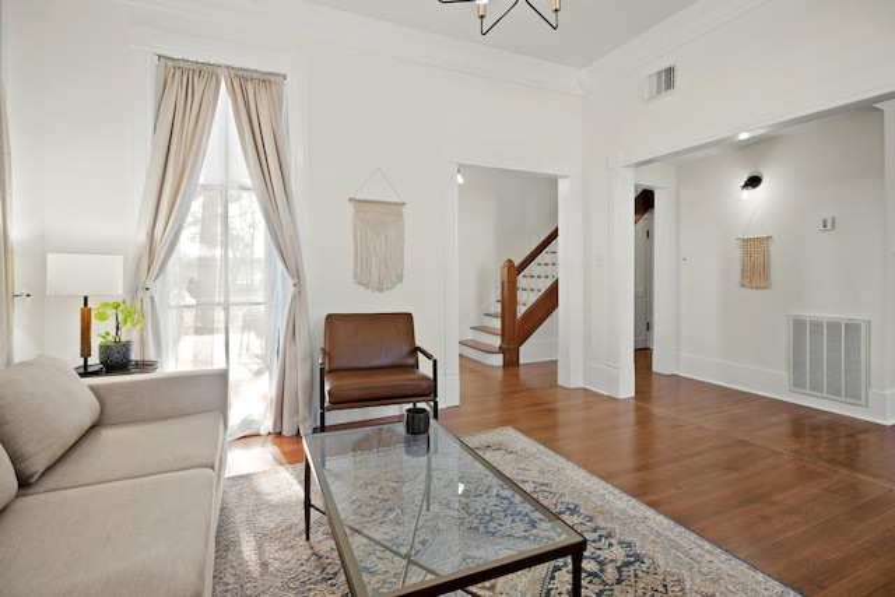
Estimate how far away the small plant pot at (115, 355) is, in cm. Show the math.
Opposite edges: (98, 355), (131, 355)
True span: about 19.7 cm
Apparent span = 131 - 98 = 33 px
Focal length: about 460 px
Depth = focal length * true span / apparent span = 460 * 19.7 / 33 = 274.6 cm
